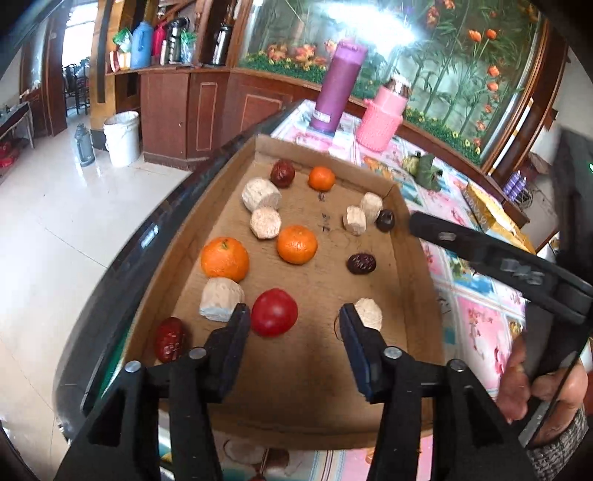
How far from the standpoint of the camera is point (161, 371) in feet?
0.20

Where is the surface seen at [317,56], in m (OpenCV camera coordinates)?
(0.125, -1.082, 0.936)

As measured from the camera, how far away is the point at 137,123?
3.862 ft

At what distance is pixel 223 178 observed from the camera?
202mm

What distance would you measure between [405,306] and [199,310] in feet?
0.60

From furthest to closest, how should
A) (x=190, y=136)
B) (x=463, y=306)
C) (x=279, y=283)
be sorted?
(x=190, y=136), (x=463, y=306), (x=279, y=283)

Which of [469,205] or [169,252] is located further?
[469,205]

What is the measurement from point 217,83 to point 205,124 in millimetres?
293

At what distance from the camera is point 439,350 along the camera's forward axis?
14.0cm

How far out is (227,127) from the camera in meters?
1.31

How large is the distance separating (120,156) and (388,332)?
1917mm

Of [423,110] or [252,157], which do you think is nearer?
[252,157]

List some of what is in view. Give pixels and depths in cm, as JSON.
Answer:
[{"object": "red tomato", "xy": [274, 313], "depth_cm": 13.8}, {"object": "shallow cardboard tray", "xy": [319, 389], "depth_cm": 13.5}, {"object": "pale chunk", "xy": [369, 313], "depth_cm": 15.7}, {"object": "white bucket", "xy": [122, 137], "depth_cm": 113.4}]

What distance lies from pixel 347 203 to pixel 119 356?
11.20 inches

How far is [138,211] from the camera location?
42.98 inches

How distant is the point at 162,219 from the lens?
0.649 feet

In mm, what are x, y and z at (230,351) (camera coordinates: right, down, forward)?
(-24, 37, 75)

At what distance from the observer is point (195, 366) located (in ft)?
0.20
